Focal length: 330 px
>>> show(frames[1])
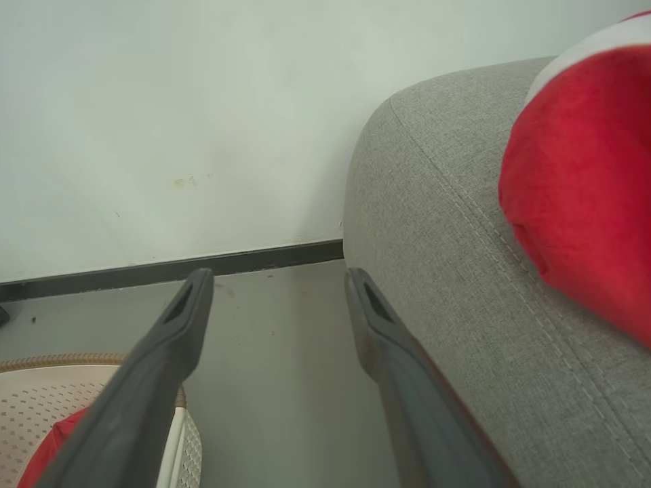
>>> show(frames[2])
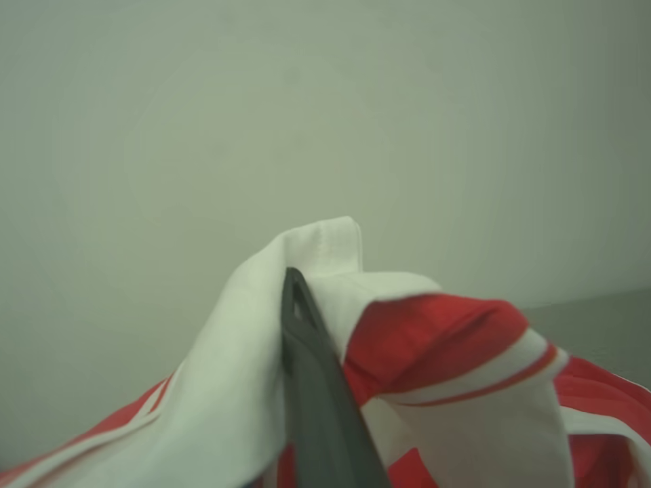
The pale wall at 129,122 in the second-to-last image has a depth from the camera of 43 centimetres.
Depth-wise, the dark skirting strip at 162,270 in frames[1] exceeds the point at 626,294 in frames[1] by 47 centimetres.
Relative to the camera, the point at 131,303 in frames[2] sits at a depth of 58 centimetres.
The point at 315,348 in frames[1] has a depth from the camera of 51 centimetres.
